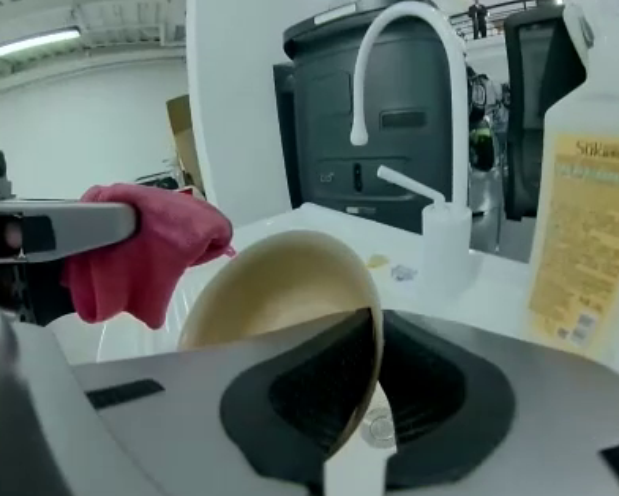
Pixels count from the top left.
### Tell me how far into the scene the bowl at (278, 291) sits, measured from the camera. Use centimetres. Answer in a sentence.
From the lens, the bowl at (278, 291) is about 15.6 cm away.

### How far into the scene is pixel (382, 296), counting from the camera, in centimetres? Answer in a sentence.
Looking through the camera, pixel (382, 296) is about 32.1 cm away.

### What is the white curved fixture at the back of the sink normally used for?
Supplying running water

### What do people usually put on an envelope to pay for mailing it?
A postage stamp

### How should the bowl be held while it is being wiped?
Firmly by the rim, without squeezing too hard

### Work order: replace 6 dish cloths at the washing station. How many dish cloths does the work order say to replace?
6 dish cloths

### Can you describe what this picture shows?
A gripper holds a tan bowl over a white sink with a white faucet, while another gripper on the left holds a red cloth.

